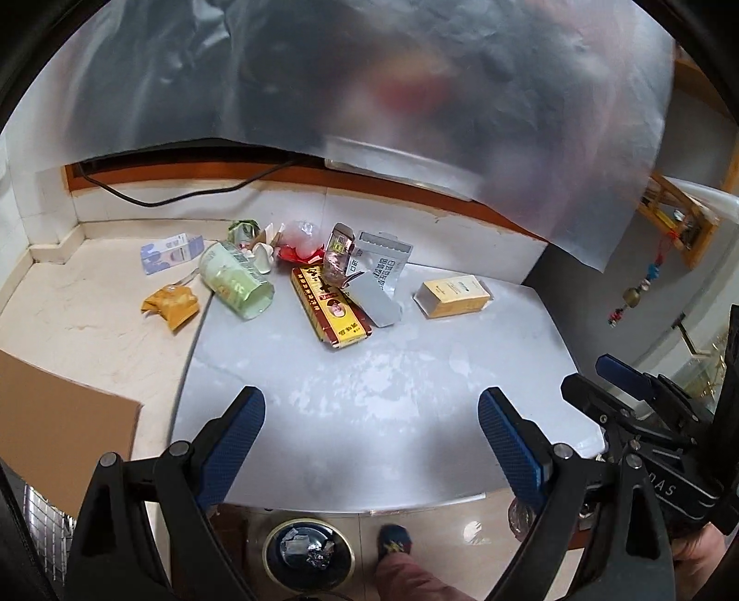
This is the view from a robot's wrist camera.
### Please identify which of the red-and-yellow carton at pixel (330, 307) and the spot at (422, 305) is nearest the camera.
red-and-yellow carton at pixel (330, 307)

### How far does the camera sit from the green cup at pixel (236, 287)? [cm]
31.8

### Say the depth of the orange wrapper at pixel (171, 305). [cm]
28.7

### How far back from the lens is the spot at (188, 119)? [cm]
24.3

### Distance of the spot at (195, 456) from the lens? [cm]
6.4

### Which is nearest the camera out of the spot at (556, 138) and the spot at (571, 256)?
spot at (556, 138)

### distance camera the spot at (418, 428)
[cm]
30.6

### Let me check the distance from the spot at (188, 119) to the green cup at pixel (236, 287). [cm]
23.6

